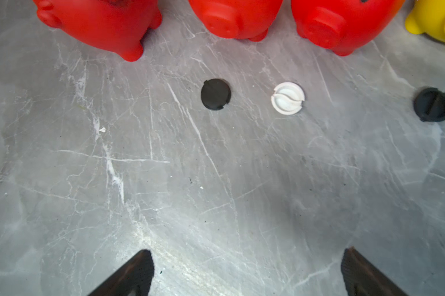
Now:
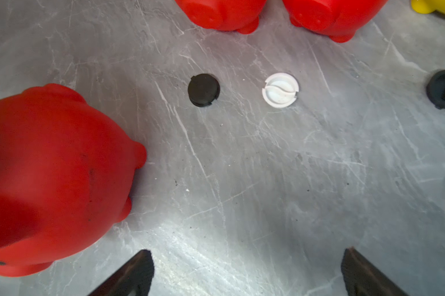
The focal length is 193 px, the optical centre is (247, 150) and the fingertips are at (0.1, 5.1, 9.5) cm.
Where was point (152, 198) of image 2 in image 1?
[168, 195]
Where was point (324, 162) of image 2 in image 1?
[325, 164]
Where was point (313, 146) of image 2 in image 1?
[316, 150]
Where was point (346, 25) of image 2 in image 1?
[349, 44]
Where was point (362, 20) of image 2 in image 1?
[364, 40]
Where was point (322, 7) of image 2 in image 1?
[331, 30]
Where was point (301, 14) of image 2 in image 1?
[312, 33]
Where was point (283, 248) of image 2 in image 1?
[288, 239]
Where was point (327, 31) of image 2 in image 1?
[333, 48]
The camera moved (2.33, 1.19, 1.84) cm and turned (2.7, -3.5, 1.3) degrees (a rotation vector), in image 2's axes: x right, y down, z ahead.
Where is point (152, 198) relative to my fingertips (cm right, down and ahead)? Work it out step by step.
In image 1: (168, 195)
Lens distortion: small
With the camera's turn undone = (168, 195) rotated by (-2.7, 3.5, -1.3) degrees = (182, 205)
Shift in x = 182 - 152 = 30 px
Pixels from centre = 182 - 247 = -65 px
Depth = (focal length · move right - pixels from centre · move ahead) / shift = (193 · 2.33 - (-65) · 1.84) / 30 = (449.69 - (-119.6)) / 30 = 569.29 / 30 = 19.0 cm
Right of the camera ≈ -9.3 cm
Down from the camera ≈ 4.5 cm
Offset = (right, down, depth) - fingertips = (-9.3, 4.5, 19.0) - (0.1, 5.1, 9.5) = (-9.4, -0.6, 9.5) cm
Would closing now pinch that exact spot? no
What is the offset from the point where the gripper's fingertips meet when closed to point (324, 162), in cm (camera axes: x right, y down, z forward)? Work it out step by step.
In image 1: (325, 164)
Lens distortion: small
With the camera's turn undone = (325, 164) rotated by (-2.7, 3.5, -1.3) degrees = (340, 172)
Shift in x = 340 - 324 = 16 px
Pixels from centre = 340 - 247 = 93 px
Depth = (focal length · move right - pixels from centre · move ahead) / shift = (193 · 2.33 - 93 · 1.84) / 16 = (449.69 - 171.12) / 16 = 278.57 / 16 = 17.4 cm
Right of the camera = (x - centre x) · depth / focal length = (324 - 247) · 17.4 / 193 = 6.9 cm
Down from the camera = (y - centre y) · depth / focal length = (162 - 150) · 17.4 / 193 = 1.1 cm
Offset = (right, down, depth) - fingertips = (6.9, 1.1, 17.4) - (0.1, 5.1, 9.5) = (6.8, -4.0, 7.9) cm
Would closing now pinch that exact spot? no
